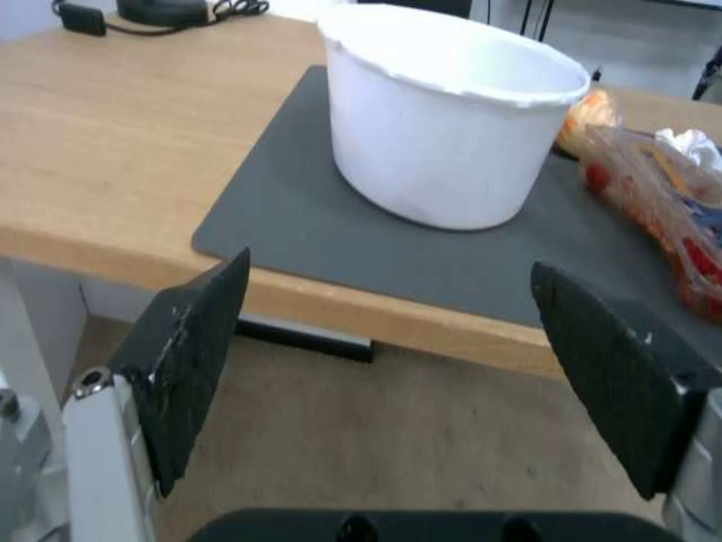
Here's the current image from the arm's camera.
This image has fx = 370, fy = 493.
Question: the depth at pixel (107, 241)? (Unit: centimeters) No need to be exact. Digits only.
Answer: 24

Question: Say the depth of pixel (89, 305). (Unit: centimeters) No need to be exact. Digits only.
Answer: 114

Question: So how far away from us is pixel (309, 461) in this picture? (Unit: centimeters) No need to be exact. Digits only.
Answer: 98

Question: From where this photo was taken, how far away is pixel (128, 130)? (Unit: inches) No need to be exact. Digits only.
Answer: 13

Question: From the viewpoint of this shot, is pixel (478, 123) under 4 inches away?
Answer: no

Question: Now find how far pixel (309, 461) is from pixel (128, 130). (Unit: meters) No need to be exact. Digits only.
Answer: 0.81

